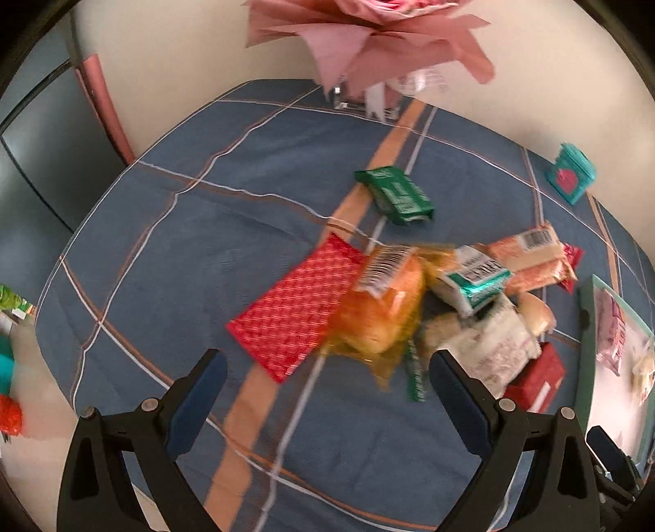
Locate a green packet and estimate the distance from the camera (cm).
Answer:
[397, 197], 21.4 cm

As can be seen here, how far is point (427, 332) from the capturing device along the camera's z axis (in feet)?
0.539

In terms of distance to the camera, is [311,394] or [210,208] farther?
[210,208]

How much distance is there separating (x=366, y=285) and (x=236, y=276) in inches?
4.55

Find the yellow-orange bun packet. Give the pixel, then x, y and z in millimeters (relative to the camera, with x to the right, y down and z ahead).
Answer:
[377,315], at (30, 21, 145)

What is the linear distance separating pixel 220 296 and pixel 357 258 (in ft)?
0.390

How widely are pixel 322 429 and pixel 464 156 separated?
1.199 ft

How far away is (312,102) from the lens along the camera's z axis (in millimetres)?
362

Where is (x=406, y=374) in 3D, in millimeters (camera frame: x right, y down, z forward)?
(58, 69, 169)

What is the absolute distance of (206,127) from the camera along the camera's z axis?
0.336 m

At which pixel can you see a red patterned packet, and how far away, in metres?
(291,311), 0.184 metres

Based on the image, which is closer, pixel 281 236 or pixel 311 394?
pixel 311 394

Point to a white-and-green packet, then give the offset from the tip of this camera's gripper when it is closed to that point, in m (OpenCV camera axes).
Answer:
[471,282], offset (0.104, -0.033, 0.029)

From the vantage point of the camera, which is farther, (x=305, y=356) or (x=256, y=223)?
(x=256, y=223)

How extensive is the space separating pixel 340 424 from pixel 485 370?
0.105 m

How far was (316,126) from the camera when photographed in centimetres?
31.5

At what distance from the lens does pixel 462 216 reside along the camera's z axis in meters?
0.236

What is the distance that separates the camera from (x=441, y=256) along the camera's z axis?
0.165 m

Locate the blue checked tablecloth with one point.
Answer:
[172,229]

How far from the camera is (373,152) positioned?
0.281m

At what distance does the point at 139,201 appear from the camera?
0.257 metres

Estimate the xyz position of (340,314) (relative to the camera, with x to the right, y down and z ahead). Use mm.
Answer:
(9, 21, 153)
